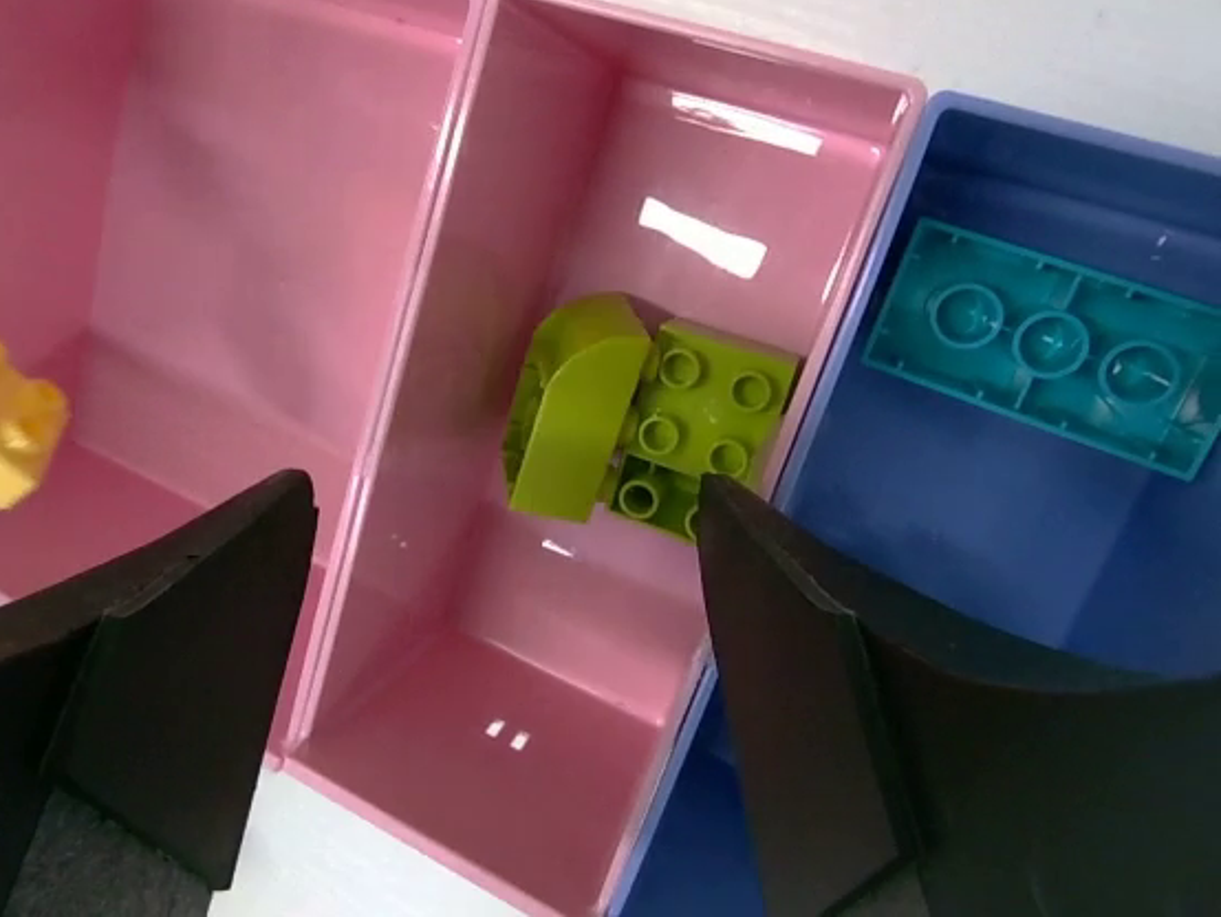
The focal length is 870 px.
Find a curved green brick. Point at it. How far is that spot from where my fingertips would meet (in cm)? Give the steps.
Where the fingertips would meet: pixel (500, 493), depth ≈ 14.9 cm
Curved green brick: pixel (591, 344), depth ≈ 18.8 cm
Forward = object depth - fingertip depth = 18.8 - 14.9 = 3.9 cm
Right of the fingertips ≈ 1.8 cm
Down from the fingertips ≈ -2.7 cm
Straight-line distance = √(forward² + right² + down²) = √(3.9² + 1.8² + (-2.7)²) = 5.1 cm
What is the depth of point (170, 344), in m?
0.273
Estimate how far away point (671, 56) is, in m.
0.168
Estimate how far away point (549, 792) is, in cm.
19.7
